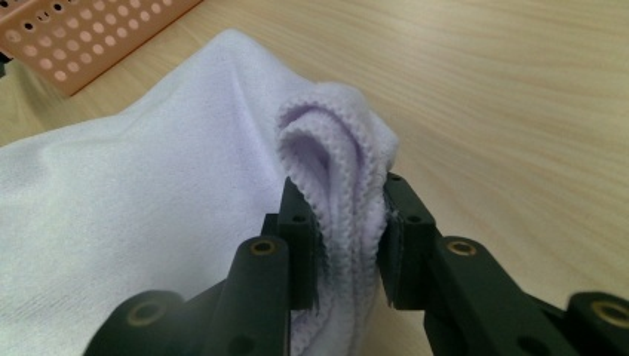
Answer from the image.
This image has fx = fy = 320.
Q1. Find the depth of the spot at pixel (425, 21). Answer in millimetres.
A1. 251

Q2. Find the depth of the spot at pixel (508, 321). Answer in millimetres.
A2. 49

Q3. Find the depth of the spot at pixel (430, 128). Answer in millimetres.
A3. 196

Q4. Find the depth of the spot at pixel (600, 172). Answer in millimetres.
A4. 156

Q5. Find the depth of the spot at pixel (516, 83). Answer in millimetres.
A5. 196

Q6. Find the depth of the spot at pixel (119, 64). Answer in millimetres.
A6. 349

